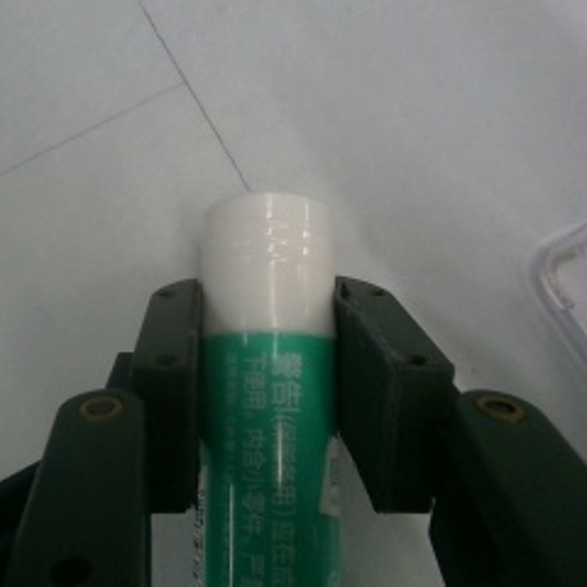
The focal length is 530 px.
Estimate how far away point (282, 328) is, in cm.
7.6
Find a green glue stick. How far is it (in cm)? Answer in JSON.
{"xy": [267, 500], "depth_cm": 7.0}
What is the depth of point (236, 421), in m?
0.073
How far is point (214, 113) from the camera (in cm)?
12.5
